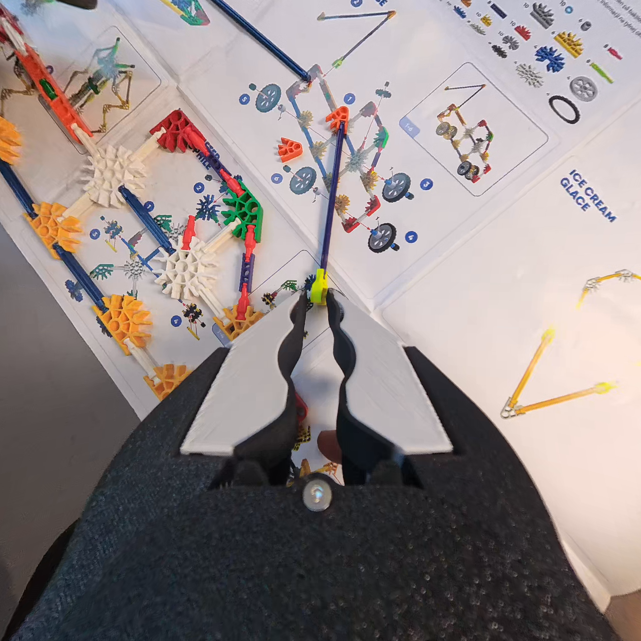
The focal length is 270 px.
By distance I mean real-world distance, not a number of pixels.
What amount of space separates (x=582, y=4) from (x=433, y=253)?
0.162m

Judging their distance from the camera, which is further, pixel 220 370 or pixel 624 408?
pixel 624 408

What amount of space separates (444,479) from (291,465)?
11.3 centimetres

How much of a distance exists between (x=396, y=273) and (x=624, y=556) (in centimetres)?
18.1

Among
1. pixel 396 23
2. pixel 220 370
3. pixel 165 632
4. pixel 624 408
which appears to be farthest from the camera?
pixel 396 23

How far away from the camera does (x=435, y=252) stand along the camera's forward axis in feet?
0.498

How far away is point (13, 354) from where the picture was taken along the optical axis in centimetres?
16.9

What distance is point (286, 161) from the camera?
163 mm

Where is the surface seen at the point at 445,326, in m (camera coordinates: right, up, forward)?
(0.069, -0.003, 0.149)

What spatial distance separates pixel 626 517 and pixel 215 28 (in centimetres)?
36.1

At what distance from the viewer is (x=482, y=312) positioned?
0.485ft

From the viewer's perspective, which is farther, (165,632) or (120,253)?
(120,253)

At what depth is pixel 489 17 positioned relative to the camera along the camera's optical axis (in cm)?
15.6

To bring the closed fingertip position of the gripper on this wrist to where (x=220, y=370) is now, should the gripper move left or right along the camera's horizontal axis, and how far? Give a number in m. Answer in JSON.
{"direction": "left", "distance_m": 0.032}

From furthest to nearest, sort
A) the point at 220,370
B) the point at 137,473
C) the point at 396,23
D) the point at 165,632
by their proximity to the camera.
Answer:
the point at 396,23
the point at 220,370
the point at 137,473
the point at 165,632

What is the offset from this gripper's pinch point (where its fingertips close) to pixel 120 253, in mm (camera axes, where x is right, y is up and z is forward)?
(-125, 27, 15)

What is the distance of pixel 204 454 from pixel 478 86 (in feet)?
0.731

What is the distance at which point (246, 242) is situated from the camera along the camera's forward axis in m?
0.155

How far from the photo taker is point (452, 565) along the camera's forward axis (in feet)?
0.141

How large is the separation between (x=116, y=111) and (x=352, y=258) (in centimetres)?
17.9

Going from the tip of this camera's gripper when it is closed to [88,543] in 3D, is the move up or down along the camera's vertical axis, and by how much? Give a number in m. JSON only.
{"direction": "down", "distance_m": 0.054}

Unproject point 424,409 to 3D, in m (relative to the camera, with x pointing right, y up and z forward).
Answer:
(0.028, -0.024, 0.073)

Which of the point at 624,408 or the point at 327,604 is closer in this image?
the point at 327,604

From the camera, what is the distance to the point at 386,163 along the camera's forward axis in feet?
0.516

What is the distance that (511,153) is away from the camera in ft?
0.495

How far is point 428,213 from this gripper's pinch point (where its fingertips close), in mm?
77

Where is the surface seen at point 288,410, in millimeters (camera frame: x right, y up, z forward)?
(-9, -24, 72)
